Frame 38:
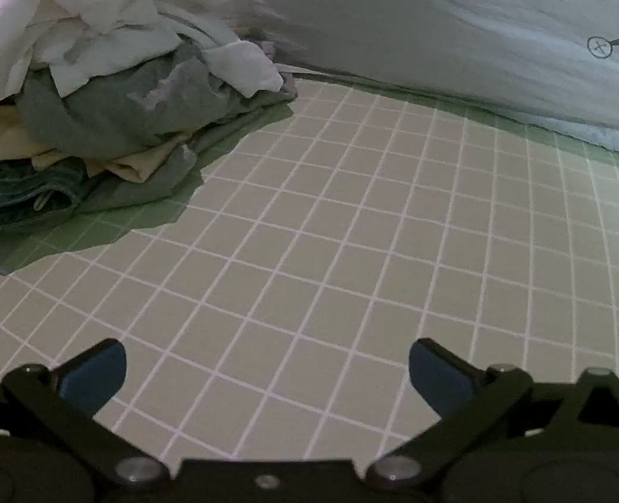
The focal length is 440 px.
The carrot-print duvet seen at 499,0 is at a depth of 31.9 cm.
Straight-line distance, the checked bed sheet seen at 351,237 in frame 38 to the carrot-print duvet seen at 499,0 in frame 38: 25.2 cm.
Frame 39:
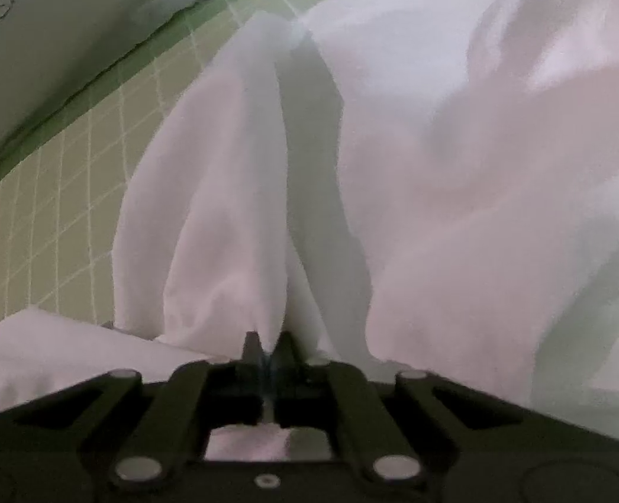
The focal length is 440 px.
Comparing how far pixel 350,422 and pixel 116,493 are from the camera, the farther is pixel 350,422.
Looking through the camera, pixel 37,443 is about 5.5 cm away.
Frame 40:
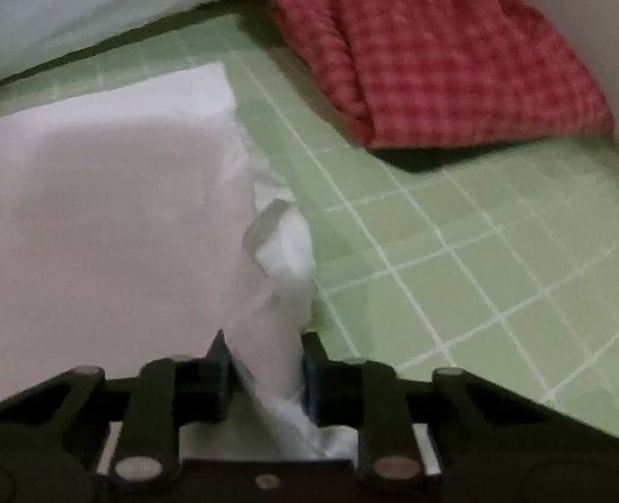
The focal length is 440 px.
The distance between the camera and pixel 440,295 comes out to 19.6 cm.
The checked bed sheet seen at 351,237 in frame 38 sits 35.1 cm from the camera.
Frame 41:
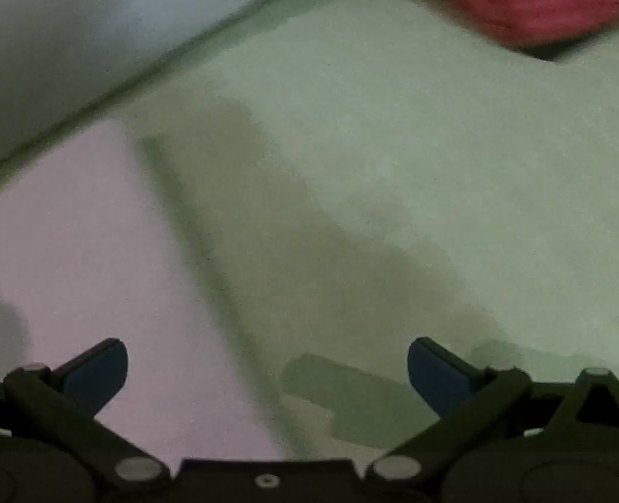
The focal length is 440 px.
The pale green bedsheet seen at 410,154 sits 23.1 cm from the camera.
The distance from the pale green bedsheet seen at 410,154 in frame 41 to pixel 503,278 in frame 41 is 8.6 cm.
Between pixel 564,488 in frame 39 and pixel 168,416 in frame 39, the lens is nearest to pixel 564,488 in frame 39.
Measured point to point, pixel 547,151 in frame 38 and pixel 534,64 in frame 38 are 10.5 cm apart.
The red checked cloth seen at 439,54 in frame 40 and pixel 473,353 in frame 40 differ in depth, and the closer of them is pixel 473,353 in frame 40.
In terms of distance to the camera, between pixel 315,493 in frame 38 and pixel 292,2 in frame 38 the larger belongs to pixel 292,2 in frame 38.
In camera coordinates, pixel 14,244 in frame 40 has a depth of 16.4 cm.
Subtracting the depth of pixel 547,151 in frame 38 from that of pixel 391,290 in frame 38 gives -10.9 cm.
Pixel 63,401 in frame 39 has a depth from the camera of 7.2 cm.
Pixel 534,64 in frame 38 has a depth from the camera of 35.5 cm.
